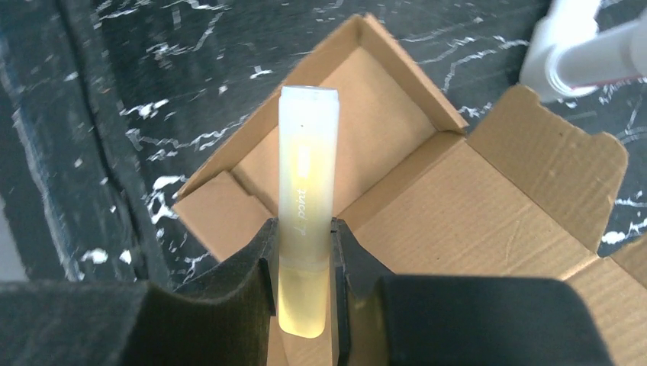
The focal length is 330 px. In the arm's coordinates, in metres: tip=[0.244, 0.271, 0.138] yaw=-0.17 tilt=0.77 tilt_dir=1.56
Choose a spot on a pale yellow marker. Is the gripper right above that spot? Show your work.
Pale yellow marker: at (308, 104)
Going straight down, the gripper lands at: (306, 225)
Error right in the image ≈ 0.005 m
Error up in the image ≈ 0.050 m
Image right, in the arm's axes = (cos(yaw), sin(yaw)) = (cos(-0.17), sin(-0.17)) = (0.986, -0.169)
Image up, in the arm's axes = (-sin(yaw), cos(yaw)) = (0.169, 0.986)
Move = error right × image right + error up × image up = 0.005 × (0.986, -0.169) + 0.050 × (0.169, 0.986) = (0.013, 0.048) m
Goal = tip + move = (0.244, 0.271) + (0.013, 0.048) = (0.257, 0.319) m
Length of the move = √(0.013² + 0.048²) = 0.050 m
Lined up (within 0.02 m)? 0.050 ≥ 0.02, so no
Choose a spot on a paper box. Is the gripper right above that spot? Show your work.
Paper box: at (488, 203)
Going straight down, the gripper lands at: (306, 225)
Error right in the image ≈ 0.091 m
Error up in the image ≈ 0.004 m
Image right, in the arm's axes = (cos(yaw), sin(yaw)) = (cos(-0.17), sin(-0.17)) = (0.986, -0.169)
Image up, in the arm's axes = (-sin(yaw), cos(yaw)) = (0.169, 0.986)
Move = error right × image right + error up × image up = 0.091 × (0.986, -0.169) + 0.004 × (0.169, 0.986) = (0.090, -0.011) m
Goal = tip + move = (0.244, 0.271) + (0.090, -0.011) = (0.334, 0.260) m
Length of the move = √(0.090² + (-0.011)²) = 0.091 m
Lined up (within 0.02 m)? 0.091 ≥ 0.02, so no
